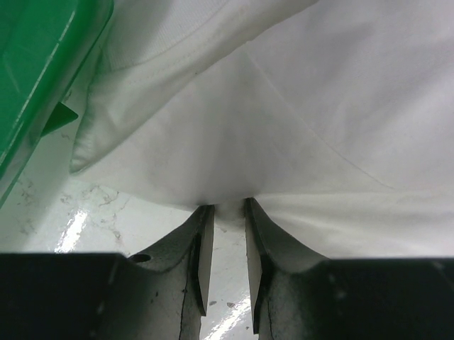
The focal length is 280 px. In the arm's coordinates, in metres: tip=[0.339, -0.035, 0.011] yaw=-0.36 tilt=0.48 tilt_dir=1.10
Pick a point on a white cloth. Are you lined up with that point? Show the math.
White cloth: pixel (323, 120)
Spot straight below the gripper: (227, 202)
Offset right in the picture ≈ 0.047 m
Offset up in the picture ≈ 0.045 m
Picture right, in the arm's axes = (cos(yaw), sin(yaw)) = (cos(-0.36), sin(-0.36)) = (0.936, -0.352)
Picture up, in the arm's axes = (-sin(yaw), cos(yaw)) = (0.352, 0.936)
Move = offset right × picture right + offset up × picture up = 0.047 × (0.936, -0.352) + 0.045 × (0.352, 0.936) = (0.060, 0.026) m
Goal = tip + move = (0.339, -0.035) + (0.060, 0.026) = (0.399, -0.009) m
Distance to move = √(0.060² + 0.026²) = 0.065 m
Lined up (within 0.02 m)? 0.065 ≥ 0.02, so no
